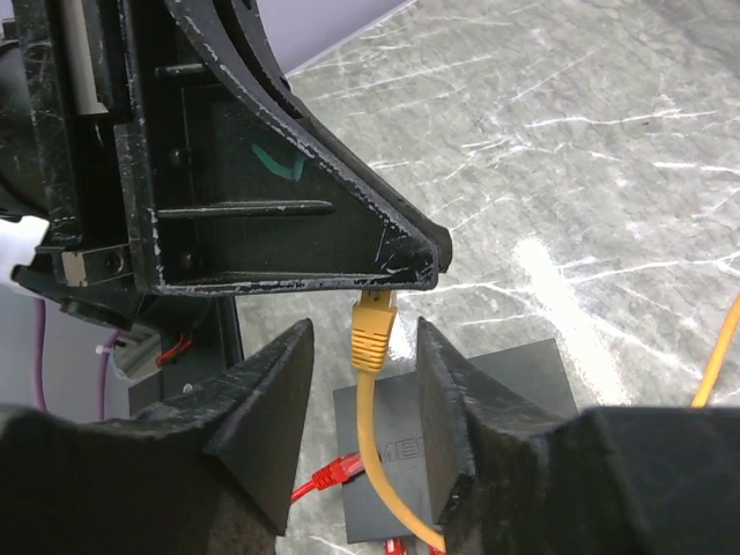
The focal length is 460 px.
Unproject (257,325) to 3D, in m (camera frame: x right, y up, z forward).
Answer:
(-0.110, -0.046, 0.412)

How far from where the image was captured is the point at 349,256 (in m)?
0.134

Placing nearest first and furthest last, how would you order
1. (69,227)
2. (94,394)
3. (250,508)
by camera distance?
(250,508)
(69,227)
(94,394)

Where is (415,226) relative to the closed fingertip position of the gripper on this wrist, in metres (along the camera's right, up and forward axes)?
(0.016, 0.033, -0.018)

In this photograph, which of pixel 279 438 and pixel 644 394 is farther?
pixel 644 394

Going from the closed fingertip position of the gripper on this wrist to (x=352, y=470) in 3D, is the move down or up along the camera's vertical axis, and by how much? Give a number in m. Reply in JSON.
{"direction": "down", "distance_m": 0.108}

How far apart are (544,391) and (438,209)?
17.3cm

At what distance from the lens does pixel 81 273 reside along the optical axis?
117mm

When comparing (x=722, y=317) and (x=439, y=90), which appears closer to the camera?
(x=722, y=317)

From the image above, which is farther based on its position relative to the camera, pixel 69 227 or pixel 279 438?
pixel 69 227

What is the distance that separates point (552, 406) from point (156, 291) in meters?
0.233

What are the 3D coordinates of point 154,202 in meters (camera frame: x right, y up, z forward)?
(-0.061, 0.020, 0.124)

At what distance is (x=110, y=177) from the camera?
13.0cm

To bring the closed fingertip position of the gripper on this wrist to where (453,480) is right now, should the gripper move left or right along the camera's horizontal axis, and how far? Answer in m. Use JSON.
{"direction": "right", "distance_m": 0.017}

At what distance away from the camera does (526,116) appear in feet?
1.268

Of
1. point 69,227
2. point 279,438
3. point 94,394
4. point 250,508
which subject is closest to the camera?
point 250,508

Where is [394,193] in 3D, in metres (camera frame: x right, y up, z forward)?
(0.005, 0.025, 0.141)

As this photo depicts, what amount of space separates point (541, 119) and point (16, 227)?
402 mm

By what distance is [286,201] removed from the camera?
13.3 cm

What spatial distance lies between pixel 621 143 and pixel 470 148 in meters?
0.118

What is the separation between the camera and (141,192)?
12.3 centimetres

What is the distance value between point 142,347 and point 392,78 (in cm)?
36.6

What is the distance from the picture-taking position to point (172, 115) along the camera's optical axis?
0.421 ft

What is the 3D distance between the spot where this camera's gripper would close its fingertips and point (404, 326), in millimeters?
210

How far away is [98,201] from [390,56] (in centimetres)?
42.0

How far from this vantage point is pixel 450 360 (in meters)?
0.107

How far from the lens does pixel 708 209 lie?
304 millimetres
